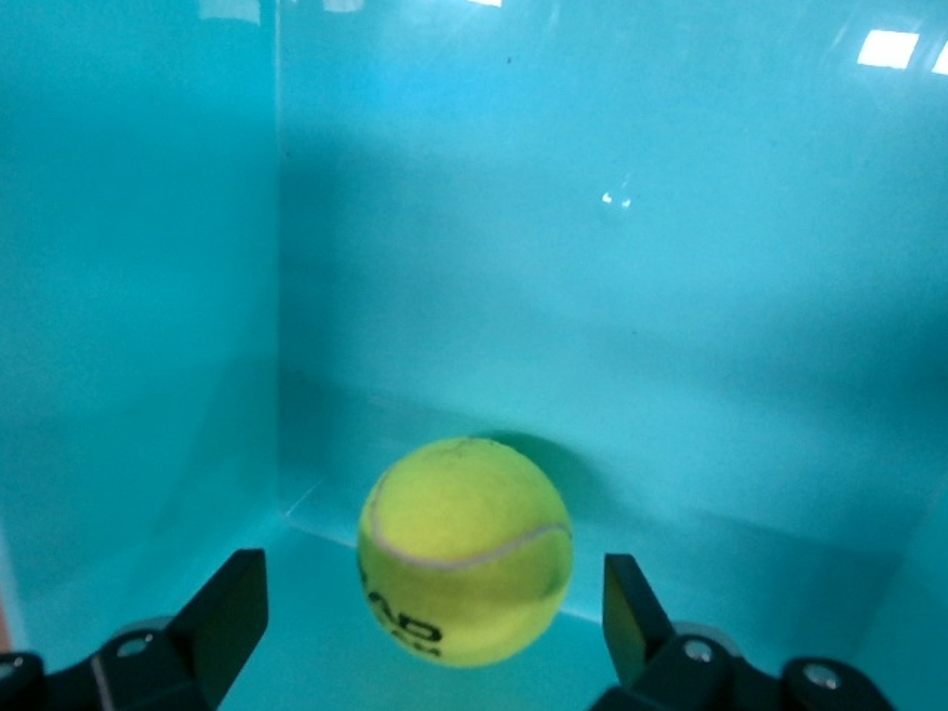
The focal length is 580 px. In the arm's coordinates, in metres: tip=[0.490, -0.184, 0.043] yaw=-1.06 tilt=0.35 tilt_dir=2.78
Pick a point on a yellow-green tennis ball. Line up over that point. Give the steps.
Yellow-green tennis ball: pixel (465, 536)
Going straight down, the gripper lands at: (439, 566)
Offset right in the picture ≈ 0.009 m
Offset up in the picture ≈ 0.013 m
Picture right, in the arm's axes = (cos(yaw), sin(yaw)) = (cos(-1.06), sin(-1.06)) = (0.489, -0.872)
Picture up, in the arm's axes = (-sin(yaw), cos(yaw)) = (0.872, 0.489)
Move = offset right * picture right + offset up * picture up = 0.009 * (0.489, -0.872) + 0.013 * (0.872, 0.489) = (0.016, -0.001) m
Target = tip + move = (0.490, -0.184) + (0.016, -0.001) = (0.506, -0.185) m
Distance to move = sqrt(0.016^2 + (-0.001)^2) = 0.016 m
Lined up before moving (within 0.02 m)? 0.016 < 0.02, so yes
